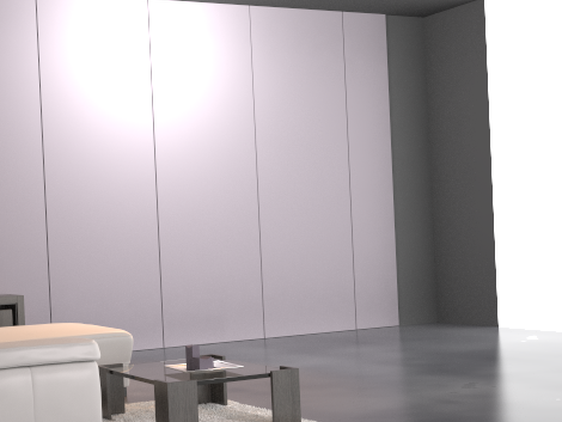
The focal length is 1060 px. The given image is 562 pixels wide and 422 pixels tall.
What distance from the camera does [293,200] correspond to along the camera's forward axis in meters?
9.75

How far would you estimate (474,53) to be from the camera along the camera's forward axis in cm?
1003

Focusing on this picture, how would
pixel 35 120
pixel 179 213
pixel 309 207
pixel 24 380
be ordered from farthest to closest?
pixel 309 207, pixel 179 213, pixel 35 120, pixel 24 380

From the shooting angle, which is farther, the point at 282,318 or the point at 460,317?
the point at 460,317

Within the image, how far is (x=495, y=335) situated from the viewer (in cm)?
908

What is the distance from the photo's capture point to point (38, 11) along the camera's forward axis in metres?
8.57

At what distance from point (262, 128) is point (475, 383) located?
394 centimetres

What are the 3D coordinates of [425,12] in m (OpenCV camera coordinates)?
(1.37, -1.90, 10.39)

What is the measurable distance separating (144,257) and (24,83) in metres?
1.76

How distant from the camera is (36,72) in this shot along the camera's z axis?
8535mm

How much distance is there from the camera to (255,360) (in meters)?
7.89

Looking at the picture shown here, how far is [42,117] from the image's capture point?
336 inches

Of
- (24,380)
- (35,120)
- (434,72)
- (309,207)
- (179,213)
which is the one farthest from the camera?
(434,72)

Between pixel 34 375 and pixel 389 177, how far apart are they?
6581 mm

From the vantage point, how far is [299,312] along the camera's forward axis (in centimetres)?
973

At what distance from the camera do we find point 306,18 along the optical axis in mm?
9902

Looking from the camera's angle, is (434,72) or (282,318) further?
(434,72)

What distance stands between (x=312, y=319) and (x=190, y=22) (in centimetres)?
291

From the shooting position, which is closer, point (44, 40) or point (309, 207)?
point (44, 40)

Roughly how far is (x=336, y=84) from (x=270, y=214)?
1426 millimetres

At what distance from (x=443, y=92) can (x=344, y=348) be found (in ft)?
10.3

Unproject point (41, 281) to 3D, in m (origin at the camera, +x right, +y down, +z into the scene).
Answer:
(-1.95, 0.57, 8.48)

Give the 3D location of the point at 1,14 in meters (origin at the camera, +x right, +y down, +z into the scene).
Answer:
(-2.24, -1.57, 8.41)
